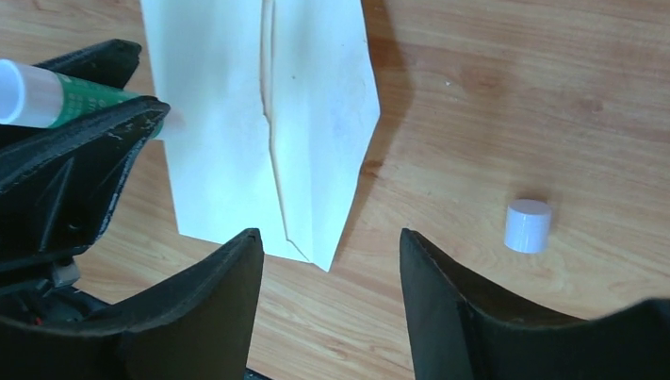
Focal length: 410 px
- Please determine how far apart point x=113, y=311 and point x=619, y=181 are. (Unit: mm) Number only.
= 209
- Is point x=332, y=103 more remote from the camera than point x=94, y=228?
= Yes.
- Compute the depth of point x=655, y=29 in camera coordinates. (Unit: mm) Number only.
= 163
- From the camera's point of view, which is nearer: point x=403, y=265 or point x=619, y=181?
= point x=403, y=265
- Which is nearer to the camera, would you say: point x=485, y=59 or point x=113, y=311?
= point x=113, y=311
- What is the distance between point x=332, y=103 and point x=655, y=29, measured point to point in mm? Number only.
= 146
